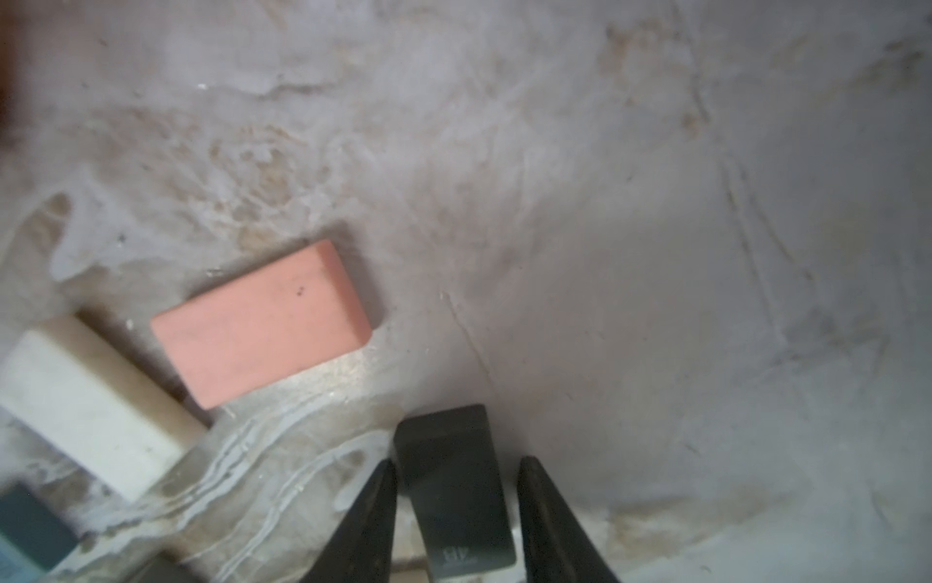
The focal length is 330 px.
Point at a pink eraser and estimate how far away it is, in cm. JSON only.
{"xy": [283, 318], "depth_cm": 7.6}
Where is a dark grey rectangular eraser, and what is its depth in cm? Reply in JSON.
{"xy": [448, 466], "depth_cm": 8.5}
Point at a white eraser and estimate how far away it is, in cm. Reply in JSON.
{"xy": [73, 389], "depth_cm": 7.9}
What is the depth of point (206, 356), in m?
0.078
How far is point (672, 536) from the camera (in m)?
0.103
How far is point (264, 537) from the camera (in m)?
0.103
